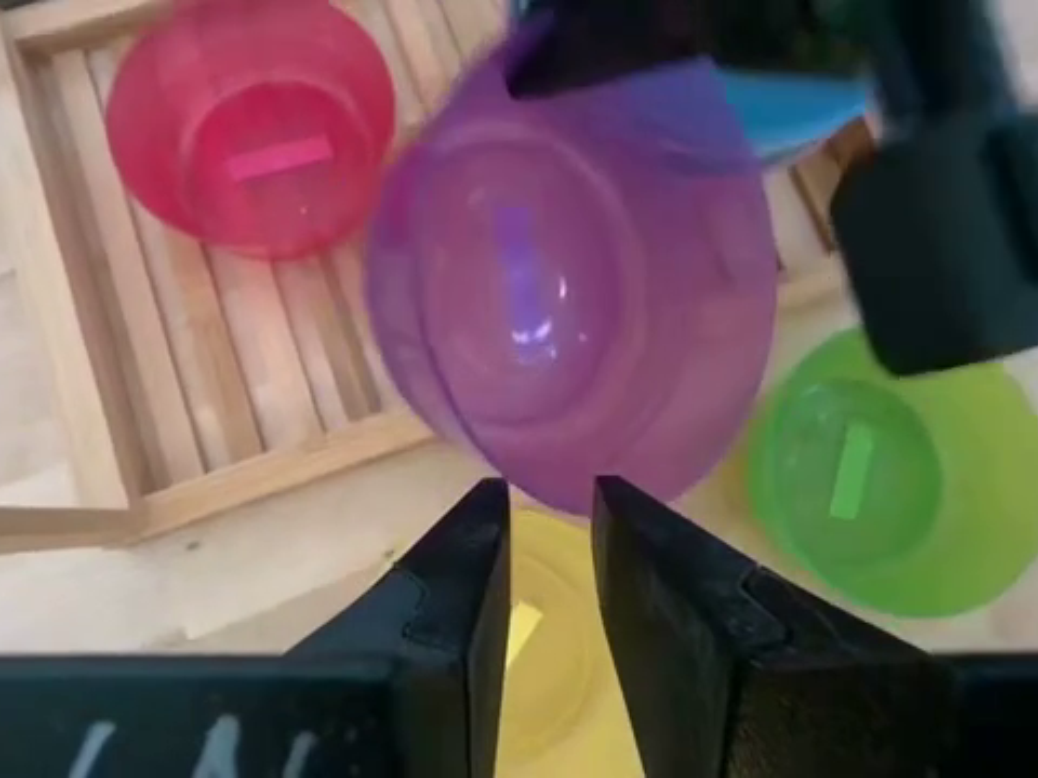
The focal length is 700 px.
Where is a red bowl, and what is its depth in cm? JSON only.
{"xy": [251, 126], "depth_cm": 33.3}
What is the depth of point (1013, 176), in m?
0.089
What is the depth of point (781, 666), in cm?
5.3
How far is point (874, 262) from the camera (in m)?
0.096
